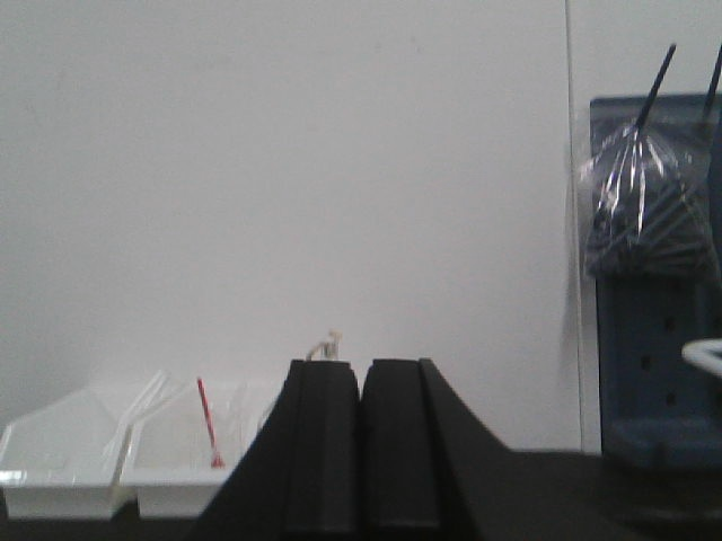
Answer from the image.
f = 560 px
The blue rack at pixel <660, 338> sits eight hundred forty-four millimetres from the camera.
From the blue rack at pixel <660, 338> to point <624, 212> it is two hundred two millimetres.
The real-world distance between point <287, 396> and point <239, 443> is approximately eight hundred seven millimetres.
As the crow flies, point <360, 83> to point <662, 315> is five hundred eighty millimetres.
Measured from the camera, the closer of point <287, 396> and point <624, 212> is point <287, 396>.
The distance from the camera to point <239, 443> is eight hundred forty-five millimetres.
